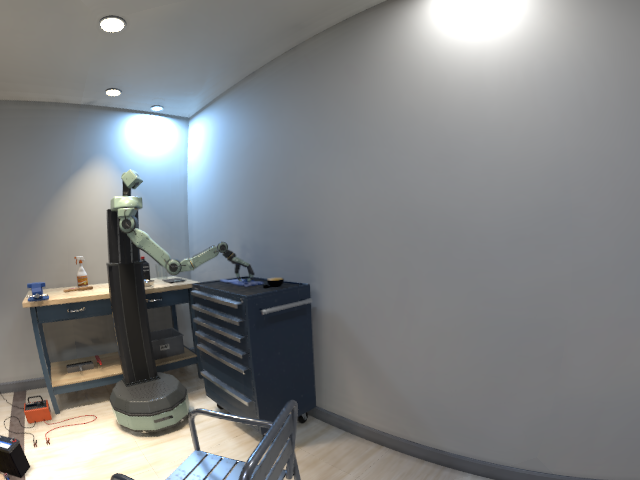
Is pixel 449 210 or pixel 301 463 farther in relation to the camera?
pixel 301 463

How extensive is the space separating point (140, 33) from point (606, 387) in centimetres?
308.6

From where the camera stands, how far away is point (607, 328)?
87.3 centimetres

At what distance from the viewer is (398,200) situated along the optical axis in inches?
60.40

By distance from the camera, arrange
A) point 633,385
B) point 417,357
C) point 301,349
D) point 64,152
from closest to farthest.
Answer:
point 633,385 < point 417,357 < point 301,349 < point 64,152

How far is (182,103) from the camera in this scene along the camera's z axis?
108.39 inches

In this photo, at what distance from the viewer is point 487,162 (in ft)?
3.996

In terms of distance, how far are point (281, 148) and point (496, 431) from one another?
210.0cm

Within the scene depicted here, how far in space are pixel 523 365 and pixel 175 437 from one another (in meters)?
2.030

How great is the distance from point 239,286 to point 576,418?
1.978 m

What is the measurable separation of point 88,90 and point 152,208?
132.2 cm

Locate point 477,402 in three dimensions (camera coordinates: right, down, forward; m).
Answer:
(0.744, 0.768, 1.260)

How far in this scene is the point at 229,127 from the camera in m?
2.562

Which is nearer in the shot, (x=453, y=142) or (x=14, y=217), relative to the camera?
(x=453, y=142)

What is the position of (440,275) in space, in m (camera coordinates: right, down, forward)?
(0.553, 0.163, 1.400)

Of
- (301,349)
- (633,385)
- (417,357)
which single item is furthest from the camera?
(301,349)

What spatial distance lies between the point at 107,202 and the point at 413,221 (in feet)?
8.723

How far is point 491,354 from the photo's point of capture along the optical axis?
4.026 feet

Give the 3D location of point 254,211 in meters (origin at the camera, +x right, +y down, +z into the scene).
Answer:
(-0.485, -0.211, 2.340)

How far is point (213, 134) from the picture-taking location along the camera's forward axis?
9.048 feet

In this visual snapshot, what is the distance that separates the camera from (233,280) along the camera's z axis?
2.168 meters

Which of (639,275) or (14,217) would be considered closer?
(639,275)

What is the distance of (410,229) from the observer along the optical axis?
1498mm
